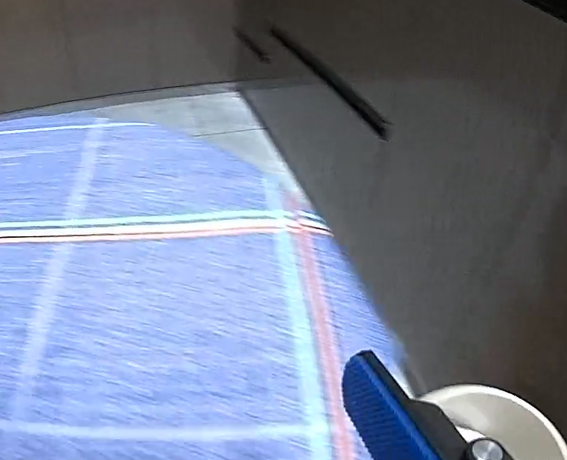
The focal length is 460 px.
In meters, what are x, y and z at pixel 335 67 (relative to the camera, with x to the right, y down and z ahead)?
(0.128, -0.351, 0.957)

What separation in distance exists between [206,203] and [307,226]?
7.6 cm

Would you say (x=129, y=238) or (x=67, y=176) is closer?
(x=129, y=238)

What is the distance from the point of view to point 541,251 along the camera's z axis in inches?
19.93

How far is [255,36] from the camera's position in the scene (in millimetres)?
1424

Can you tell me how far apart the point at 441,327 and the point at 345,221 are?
39.8 cm

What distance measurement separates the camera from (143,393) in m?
0.214

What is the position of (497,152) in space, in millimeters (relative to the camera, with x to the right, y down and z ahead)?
(293, -99, 560)

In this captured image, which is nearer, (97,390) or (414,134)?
(97,390)

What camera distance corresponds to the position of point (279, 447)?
20.1cm

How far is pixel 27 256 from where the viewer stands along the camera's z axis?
275 mm

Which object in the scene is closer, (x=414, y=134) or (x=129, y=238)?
(x=129, y=238)

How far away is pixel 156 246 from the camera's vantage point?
295 mm

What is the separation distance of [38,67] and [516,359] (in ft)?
5.486

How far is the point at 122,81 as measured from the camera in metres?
1.585

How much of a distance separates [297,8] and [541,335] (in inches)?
36.28

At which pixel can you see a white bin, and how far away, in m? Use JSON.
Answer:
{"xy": [501, 413], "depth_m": 0.342}

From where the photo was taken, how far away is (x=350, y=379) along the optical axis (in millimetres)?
115
